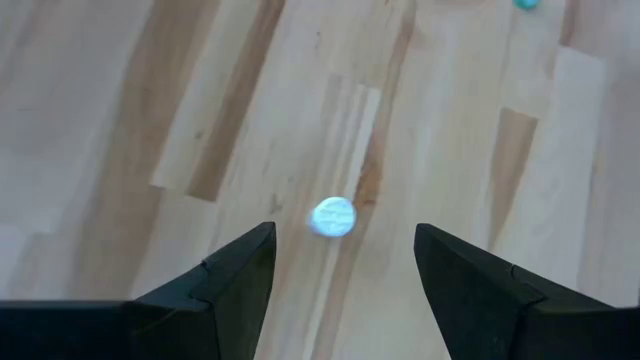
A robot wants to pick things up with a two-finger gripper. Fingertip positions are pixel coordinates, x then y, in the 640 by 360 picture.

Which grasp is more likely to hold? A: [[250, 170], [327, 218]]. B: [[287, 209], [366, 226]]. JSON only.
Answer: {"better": "B", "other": "finger_hits_object"}

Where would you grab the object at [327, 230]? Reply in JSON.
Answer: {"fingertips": [[320, 182], [334, 255]]}

